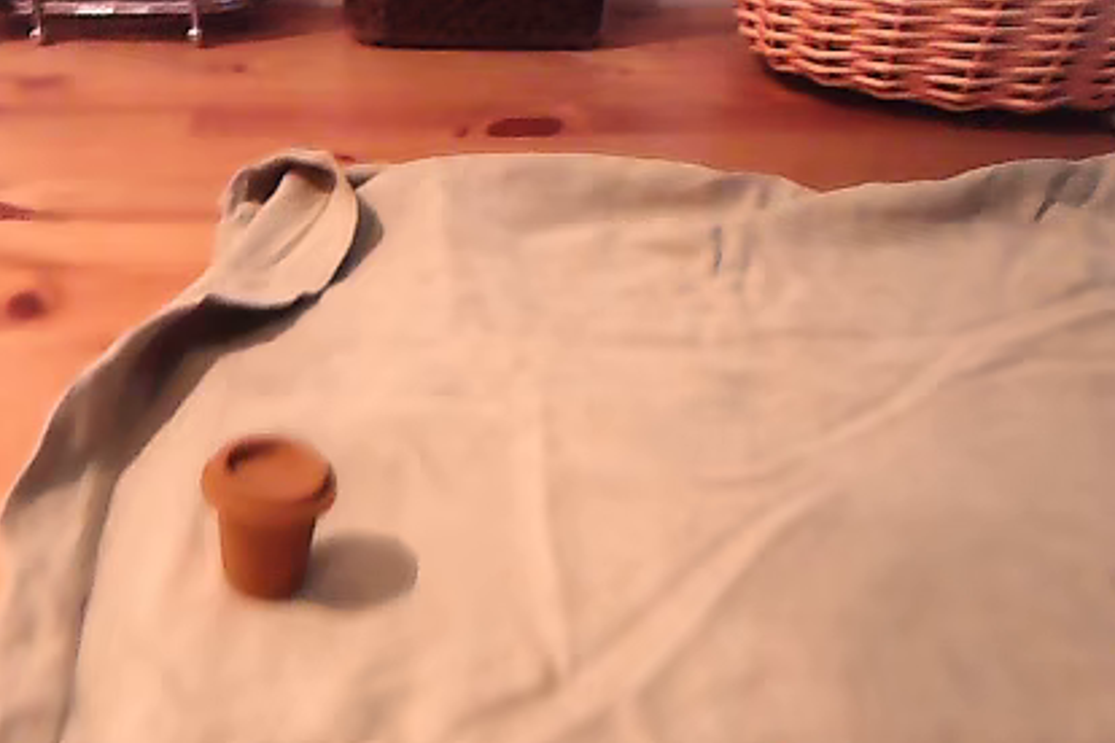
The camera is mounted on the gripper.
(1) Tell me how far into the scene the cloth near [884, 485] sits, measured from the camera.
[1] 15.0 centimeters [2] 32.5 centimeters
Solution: 2
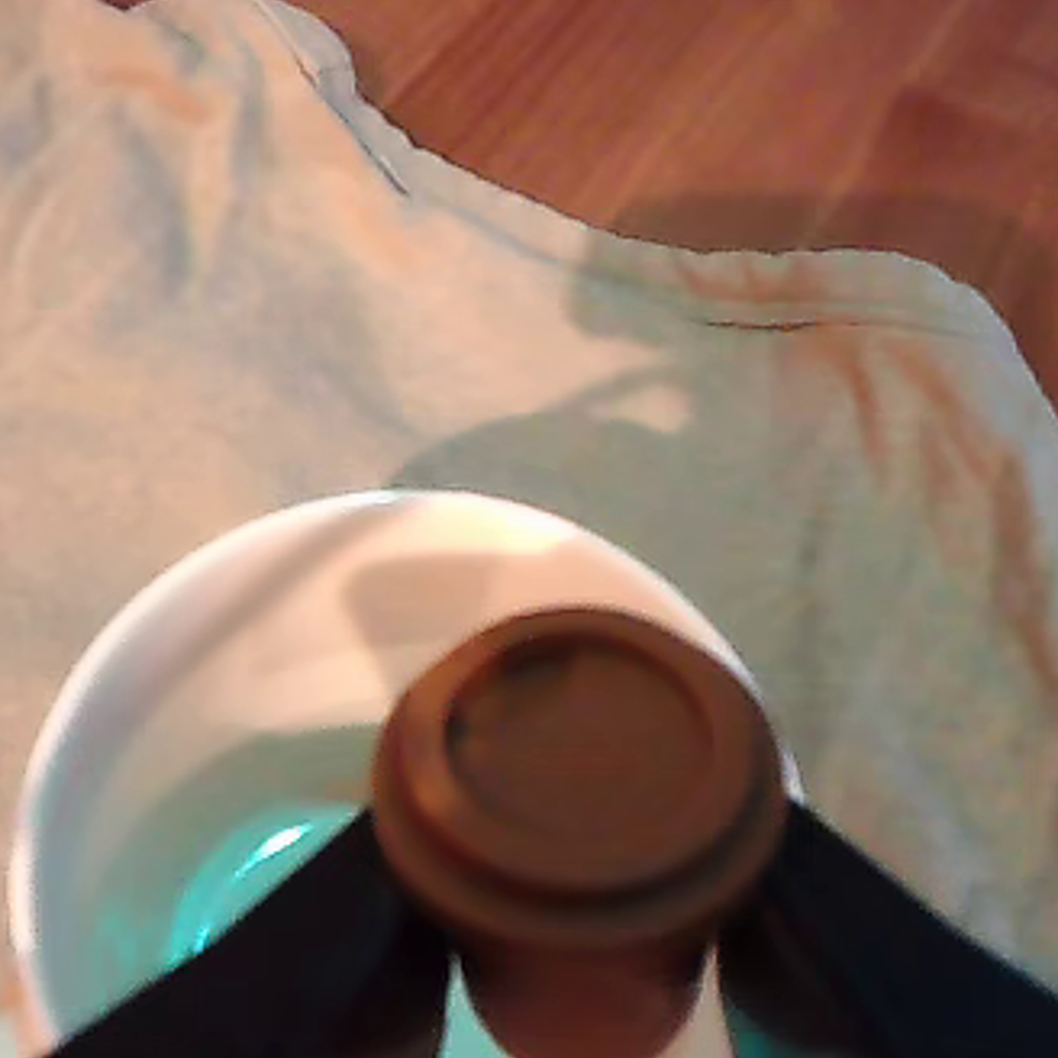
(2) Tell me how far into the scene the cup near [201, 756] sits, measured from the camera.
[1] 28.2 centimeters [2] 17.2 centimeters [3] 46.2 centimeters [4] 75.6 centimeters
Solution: 2
